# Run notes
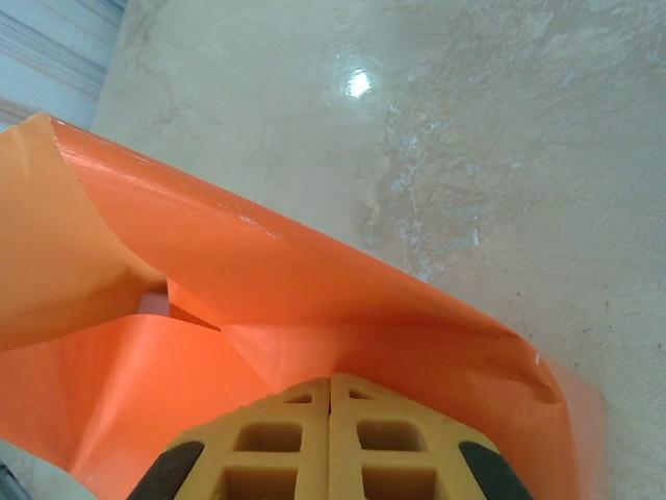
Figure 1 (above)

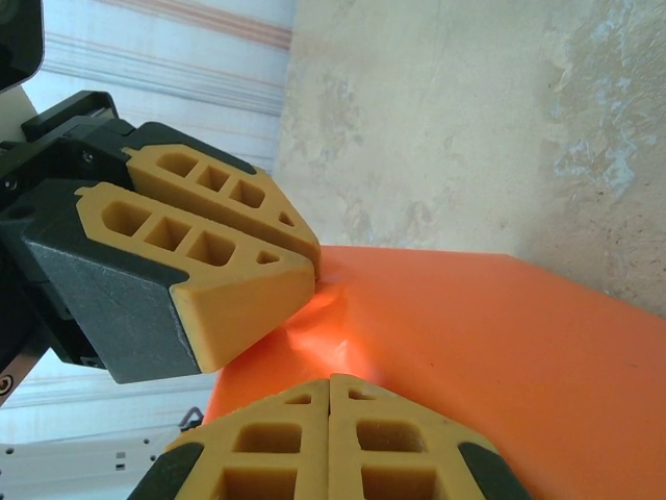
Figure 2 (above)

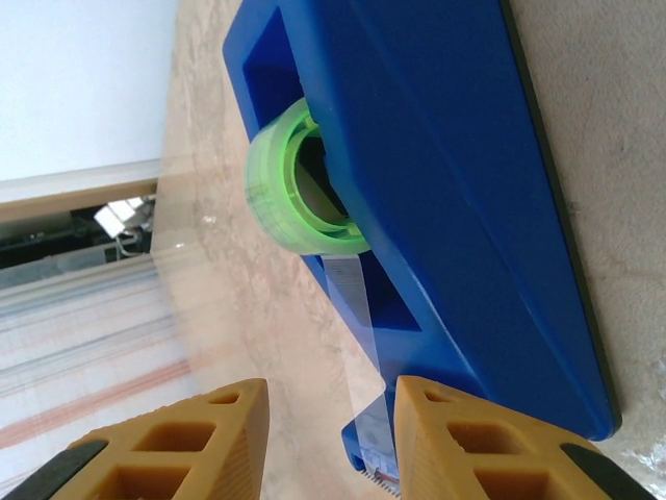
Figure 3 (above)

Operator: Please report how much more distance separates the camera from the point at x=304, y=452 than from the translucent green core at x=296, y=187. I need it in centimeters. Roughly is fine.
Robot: 28
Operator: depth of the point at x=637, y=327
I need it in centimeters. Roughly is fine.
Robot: 11
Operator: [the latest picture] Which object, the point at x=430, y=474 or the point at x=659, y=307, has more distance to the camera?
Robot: point at x=659, y=307
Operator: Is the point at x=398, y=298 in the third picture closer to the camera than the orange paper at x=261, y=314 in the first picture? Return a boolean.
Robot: false
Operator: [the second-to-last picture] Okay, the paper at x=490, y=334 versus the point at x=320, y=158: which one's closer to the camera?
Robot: paper at x=490, y=334
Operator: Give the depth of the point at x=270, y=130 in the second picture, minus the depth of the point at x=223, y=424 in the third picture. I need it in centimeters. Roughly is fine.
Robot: 62
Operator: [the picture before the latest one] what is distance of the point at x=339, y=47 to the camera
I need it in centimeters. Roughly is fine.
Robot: 47
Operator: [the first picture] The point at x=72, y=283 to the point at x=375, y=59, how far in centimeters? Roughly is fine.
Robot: 26
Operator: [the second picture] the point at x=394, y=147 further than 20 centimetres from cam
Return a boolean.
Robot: true
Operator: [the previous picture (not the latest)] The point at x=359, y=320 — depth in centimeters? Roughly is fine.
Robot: 11
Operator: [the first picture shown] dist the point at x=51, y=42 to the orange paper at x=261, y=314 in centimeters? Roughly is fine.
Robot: 67
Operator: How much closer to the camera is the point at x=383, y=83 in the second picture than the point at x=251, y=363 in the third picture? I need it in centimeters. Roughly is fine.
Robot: 7
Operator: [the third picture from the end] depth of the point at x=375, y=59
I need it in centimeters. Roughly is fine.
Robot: 31
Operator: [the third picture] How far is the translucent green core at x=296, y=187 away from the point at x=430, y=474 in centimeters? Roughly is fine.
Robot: 6
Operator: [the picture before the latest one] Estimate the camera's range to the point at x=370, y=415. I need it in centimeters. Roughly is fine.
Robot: 7
